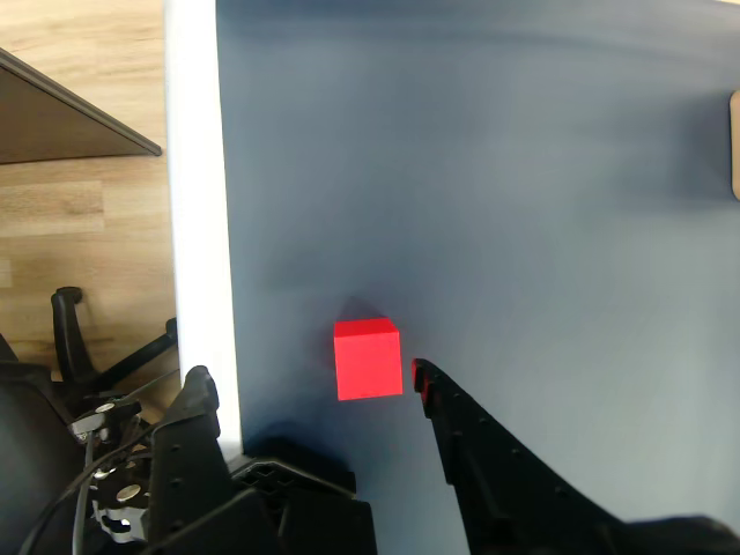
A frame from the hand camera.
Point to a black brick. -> Black brick not found
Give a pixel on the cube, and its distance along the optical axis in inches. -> <367, 360>, 6.5 inches
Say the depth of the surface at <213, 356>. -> 8.2 inches
